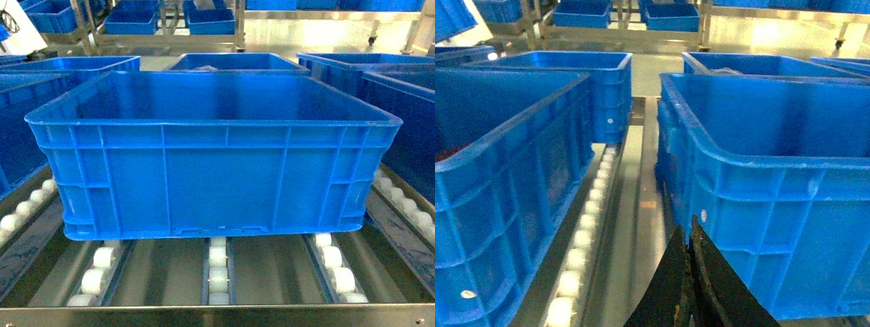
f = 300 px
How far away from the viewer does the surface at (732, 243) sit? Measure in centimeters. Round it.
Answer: approx. 21 centimetres
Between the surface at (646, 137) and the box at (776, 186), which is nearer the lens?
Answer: the box at (776, 186)
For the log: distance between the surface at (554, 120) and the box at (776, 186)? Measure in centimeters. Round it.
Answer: approx. 29 centimetres
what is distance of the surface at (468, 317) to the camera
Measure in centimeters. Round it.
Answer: approx. 23 centimetres
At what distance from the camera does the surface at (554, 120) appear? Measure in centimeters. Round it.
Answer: approx. 38 centimetres
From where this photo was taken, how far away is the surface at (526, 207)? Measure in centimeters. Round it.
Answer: approx. 30 centimetres
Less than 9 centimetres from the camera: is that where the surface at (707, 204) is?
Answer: no
